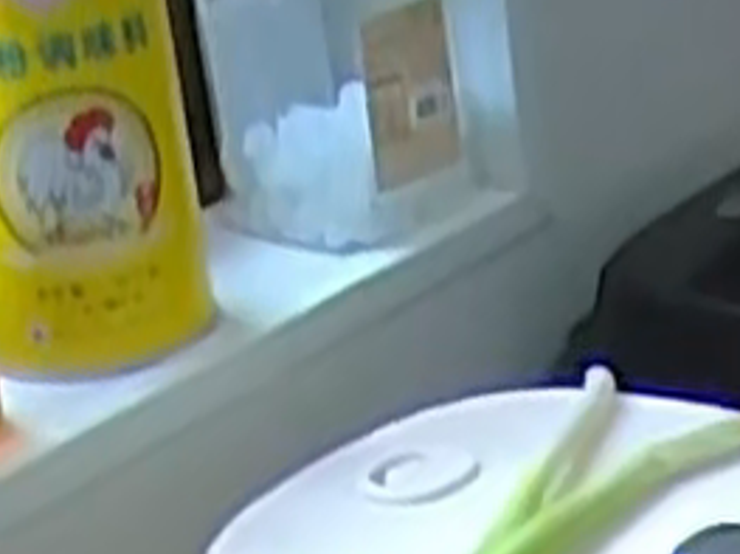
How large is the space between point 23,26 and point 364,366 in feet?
0.64

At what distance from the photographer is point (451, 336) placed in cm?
81.8

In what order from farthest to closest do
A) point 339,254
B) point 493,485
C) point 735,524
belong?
1. point 339,254
2. point 493,485
3. point 735,524

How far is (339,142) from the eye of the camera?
869 millimetres

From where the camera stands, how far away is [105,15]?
0.73 metres

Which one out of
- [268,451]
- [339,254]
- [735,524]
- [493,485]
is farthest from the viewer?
[339,254]

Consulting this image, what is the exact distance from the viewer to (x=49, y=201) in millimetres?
739

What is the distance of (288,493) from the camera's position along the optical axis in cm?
68.4

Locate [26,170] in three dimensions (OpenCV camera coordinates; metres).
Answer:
(-0.129, -0.040, 0.733)

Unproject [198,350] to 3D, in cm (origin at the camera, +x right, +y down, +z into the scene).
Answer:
(-6.8, 2.9, 76.8)

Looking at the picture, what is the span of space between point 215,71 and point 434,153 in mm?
107

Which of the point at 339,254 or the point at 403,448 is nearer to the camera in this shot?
the point at 403,448

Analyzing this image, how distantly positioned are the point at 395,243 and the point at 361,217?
0.02m

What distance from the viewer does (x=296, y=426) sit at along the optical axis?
0.77 meters

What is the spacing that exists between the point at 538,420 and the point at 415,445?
1.99 inches

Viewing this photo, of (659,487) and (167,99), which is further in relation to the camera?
(167,99)

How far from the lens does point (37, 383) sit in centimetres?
74.9

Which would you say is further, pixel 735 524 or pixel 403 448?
pixel 403 448

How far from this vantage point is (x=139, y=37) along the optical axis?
74.0 centimetres

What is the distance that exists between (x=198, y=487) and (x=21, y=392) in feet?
0.26

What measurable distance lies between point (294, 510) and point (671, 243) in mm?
276

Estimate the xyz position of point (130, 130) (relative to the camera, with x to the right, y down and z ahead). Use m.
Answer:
(-0.091, -0.056, 0.743)

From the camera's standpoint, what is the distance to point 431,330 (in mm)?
812
